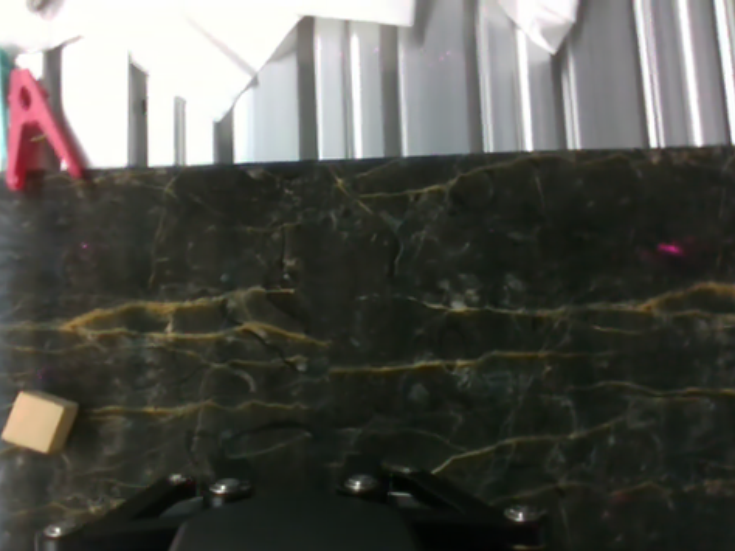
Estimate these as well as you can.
the small block at [42, 416] width (real): 24mm.
the small block at [42, 416] depth value: 287mm.
range the small block at [42, 416] to the red clip at [31, 117]: 130mm.
